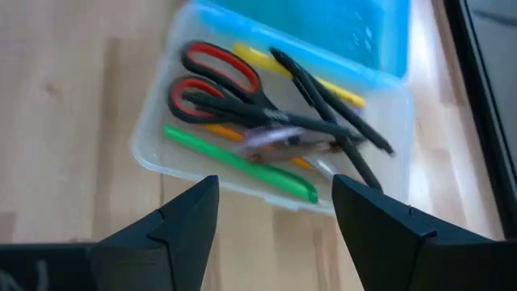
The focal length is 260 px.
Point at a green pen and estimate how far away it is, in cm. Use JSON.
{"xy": [241, 165], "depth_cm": 20.8}
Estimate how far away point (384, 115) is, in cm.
27.6
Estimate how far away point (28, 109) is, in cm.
18.0
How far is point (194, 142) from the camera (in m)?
0.201
